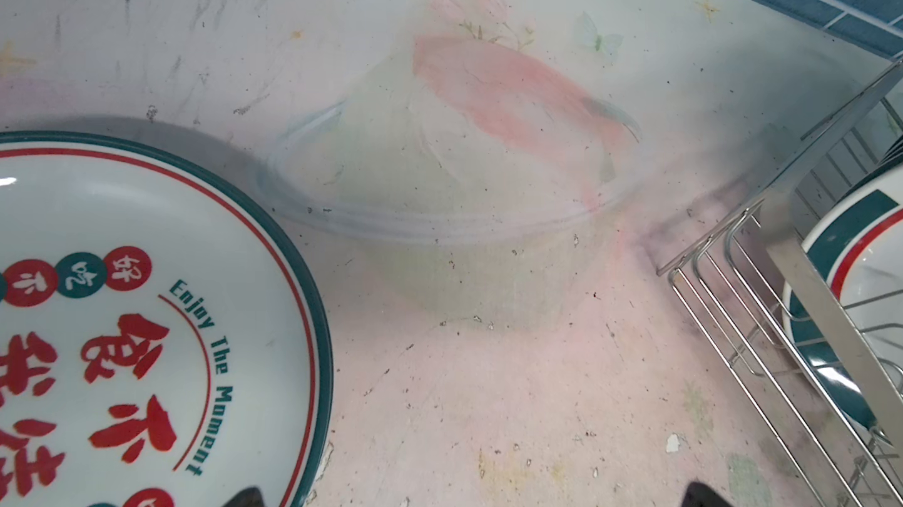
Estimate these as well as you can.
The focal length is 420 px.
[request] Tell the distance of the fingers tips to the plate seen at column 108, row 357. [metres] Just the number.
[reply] 0.172
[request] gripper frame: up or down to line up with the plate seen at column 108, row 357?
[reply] down
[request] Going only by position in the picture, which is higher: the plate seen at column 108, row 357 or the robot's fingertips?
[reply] the plate seen at column 108, row 357
